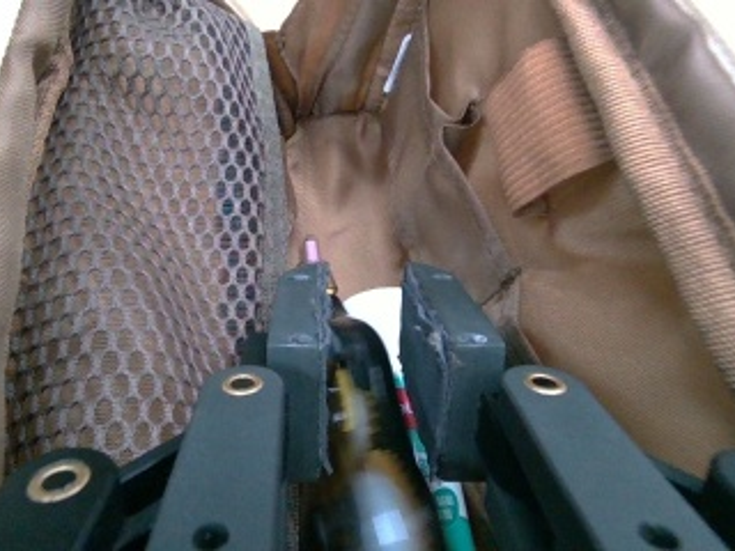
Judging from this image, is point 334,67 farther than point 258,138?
Yes

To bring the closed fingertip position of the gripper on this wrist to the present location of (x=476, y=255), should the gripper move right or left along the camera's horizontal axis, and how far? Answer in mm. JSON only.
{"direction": "right", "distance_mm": 22}

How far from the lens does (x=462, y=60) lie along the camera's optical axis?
4.39 inches

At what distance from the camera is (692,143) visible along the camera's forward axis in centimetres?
6.9

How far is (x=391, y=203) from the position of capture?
16.3 cm

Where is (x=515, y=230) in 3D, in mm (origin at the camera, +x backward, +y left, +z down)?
(-98, -28, -9)

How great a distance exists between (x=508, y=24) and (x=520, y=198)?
0.113 ft

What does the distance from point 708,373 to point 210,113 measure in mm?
96

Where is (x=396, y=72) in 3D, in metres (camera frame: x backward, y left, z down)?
(-0.149, -0.008, -0.060)

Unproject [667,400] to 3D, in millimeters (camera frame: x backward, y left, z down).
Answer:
(-70, -40, 17)

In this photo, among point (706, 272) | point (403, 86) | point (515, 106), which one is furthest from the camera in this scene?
point (403, 86)

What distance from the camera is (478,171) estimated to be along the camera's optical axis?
4.16 inches

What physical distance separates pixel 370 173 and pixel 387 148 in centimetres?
1.1

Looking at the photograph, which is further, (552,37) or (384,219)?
(384,219)

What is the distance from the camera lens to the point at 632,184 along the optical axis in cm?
7.4

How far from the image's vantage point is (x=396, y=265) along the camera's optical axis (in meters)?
0.16

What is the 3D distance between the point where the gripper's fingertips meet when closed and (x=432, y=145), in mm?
43

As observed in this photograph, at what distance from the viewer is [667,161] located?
0.07 metres

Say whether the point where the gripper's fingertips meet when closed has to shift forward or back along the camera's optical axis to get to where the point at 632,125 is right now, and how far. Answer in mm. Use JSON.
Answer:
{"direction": "back", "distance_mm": 39}

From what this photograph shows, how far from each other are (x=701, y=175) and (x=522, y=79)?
34mm

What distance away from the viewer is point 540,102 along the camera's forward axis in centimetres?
8.6

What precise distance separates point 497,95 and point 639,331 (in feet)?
0.16

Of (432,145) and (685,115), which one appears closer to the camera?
(685,115)

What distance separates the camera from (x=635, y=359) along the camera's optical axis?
0.252 ft

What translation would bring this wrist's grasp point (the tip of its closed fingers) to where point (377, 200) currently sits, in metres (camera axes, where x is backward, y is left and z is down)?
(-0.058, -0.005, -0.032)

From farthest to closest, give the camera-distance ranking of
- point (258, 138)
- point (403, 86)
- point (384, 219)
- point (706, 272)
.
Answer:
point (384, 219) → point (403, 86) → point (258, 138) → point (706, 272)
